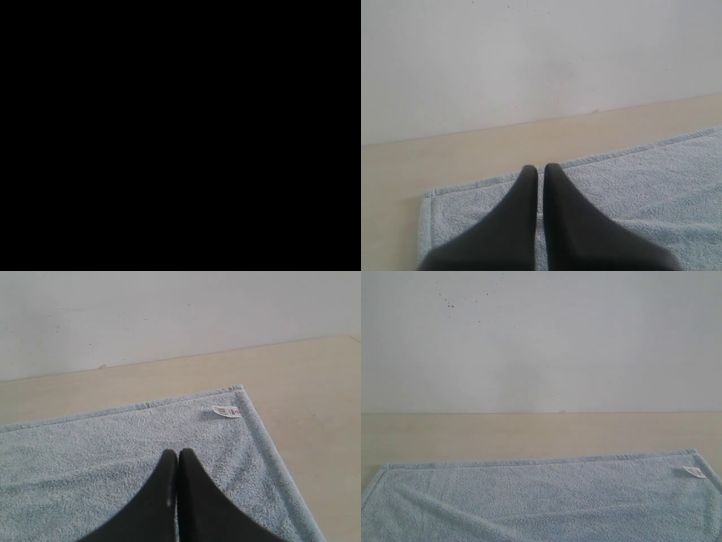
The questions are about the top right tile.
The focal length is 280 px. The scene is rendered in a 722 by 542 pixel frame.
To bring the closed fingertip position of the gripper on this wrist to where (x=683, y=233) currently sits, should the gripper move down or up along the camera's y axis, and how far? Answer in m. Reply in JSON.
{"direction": "down", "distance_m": 0.113}

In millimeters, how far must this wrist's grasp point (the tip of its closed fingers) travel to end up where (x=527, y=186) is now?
30

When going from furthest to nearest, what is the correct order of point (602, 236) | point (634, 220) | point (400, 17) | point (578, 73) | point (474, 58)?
1. point (578, 73)
2. point (474, 58)
3. point (400, 17)
4. point (634, 220)
5. point (602, 236)

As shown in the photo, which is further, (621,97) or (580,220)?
(621,97)

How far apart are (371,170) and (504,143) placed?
0.262 metres

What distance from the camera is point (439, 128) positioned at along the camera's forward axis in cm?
66.3

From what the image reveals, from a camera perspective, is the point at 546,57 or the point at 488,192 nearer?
the point at 488,192

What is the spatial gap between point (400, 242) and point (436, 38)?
39.3 cm

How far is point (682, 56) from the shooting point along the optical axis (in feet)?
2.503

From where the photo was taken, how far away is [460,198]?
45.1cm

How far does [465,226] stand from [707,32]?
76.5cm

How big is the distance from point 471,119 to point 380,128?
0.197m

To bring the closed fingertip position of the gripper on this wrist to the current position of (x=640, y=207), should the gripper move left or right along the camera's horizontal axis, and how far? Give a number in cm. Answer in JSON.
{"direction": "right", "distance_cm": 14.7}

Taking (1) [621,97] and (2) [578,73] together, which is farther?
(1) [621,97]

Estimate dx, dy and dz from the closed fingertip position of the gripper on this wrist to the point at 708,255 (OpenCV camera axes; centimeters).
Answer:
(20.0, 12.6, 21.6)

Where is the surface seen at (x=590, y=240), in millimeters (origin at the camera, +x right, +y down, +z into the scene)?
(11, 26, 61)

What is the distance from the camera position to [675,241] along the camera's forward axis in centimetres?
35.6

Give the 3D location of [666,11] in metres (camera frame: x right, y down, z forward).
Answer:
(0.313, -0.275, 0.694)

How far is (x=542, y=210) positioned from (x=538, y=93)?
1.935 feet

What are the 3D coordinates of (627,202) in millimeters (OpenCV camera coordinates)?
(134, 121, 426)

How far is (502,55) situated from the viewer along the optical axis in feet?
2.069

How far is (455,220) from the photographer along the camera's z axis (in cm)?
40.6

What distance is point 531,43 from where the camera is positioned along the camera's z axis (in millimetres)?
637

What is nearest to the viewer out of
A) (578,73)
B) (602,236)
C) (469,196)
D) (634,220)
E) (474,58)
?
(602,236)

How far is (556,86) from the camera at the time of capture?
2.293 ft

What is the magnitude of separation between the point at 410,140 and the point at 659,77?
66.5 centimetres

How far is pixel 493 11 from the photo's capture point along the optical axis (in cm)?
58.7
